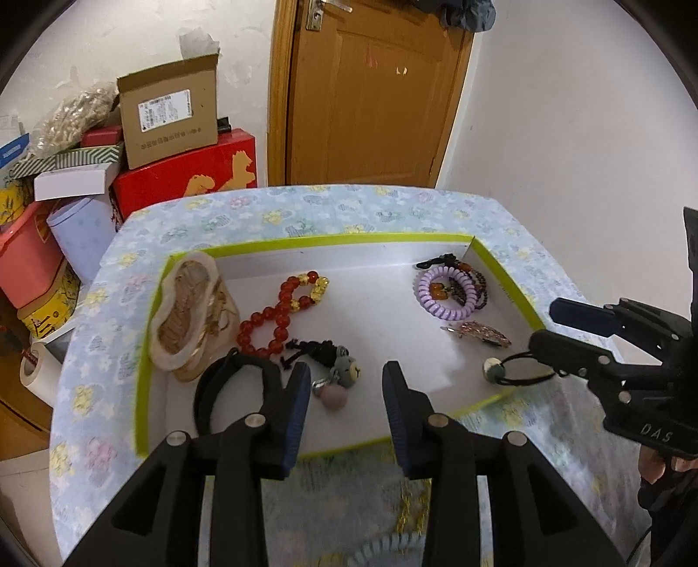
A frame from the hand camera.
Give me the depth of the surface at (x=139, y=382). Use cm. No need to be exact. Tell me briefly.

It's 11cm away.

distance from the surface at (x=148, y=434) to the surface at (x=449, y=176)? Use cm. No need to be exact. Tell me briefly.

roughly 159cm

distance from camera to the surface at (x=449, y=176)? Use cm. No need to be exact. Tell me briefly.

I'd say 131cm.

